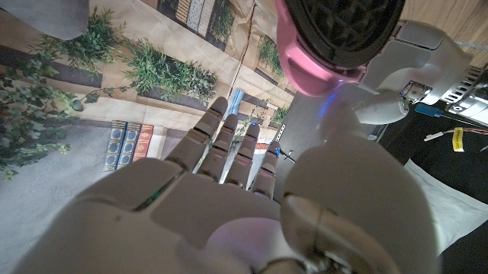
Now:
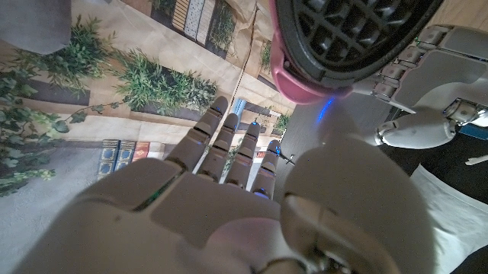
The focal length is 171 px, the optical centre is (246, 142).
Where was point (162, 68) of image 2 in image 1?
[166, 57]
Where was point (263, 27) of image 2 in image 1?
[261, 22]
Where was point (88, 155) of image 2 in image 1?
[99, 134]
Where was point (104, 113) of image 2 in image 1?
[113, 95]
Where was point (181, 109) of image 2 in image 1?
[183, 97]
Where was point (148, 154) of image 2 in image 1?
[151, 138]
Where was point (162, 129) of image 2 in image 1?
[165, 114]
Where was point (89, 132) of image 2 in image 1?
[100, 112]
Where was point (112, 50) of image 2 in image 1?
[122, 38]
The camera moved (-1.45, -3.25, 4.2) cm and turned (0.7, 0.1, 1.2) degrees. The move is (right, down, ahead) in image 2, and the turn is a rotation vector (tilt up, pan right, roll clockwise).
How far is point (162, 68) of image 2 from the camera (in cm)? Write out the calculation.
Same point in image 1: (166, 57)
Lens distortion: small, but non-square pixels can throw off triangulation
Estimated depth ~ 39.2 cm
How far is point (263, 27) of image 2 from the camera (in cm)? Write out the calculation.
Same point in image 1: (261, 22)
Lens distortion: small, but non-square pixels can throw off triangulation
Estimated depth ~ 54.7 cm
